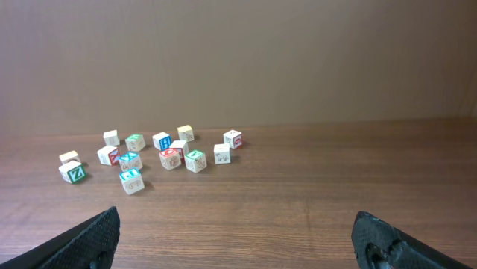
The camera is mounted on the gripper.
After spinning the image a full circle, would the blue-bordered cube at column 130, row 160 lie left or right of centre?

Left

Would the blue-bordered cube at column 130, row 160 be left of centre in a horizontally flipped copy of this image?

No

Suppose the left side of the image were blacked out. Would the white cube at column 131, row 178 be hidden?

Yes

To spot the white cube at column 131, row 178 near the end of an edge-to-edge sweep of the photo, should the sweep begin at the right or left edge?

Right

